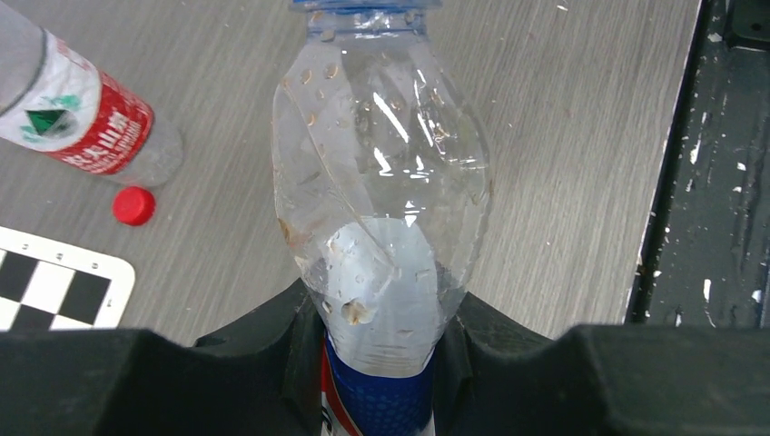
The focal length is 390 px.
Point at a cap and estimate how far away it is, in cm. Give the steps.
Location: (132, 204)
Edges: (114, 199), (153, 212)
Span in pixels = sqrt((153 - 114)^2 + (212 - 199)^2) = 41 px
Real span: about 3.3 cm
Distance from the camera = focal length * real span / span in pixels = 390 * 3.3 / 41 = 31.4 cm
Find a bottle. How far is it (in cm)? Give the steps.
Location: (73, 117)
Edges: (44, 154), (98, 70)
Span in pixels = sqrt((98 - 44)^2 + (154 - 70)^2) = 100 px
Real span: about 6.2 cm
Distance from the camera = focal length * real span / span in pixels = 390 * 6.2 / 100 = 24.2 cm
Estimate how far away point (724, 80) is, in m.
0.279
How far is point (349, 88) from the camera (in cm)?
8.0
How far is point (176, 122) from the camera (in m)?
0.342
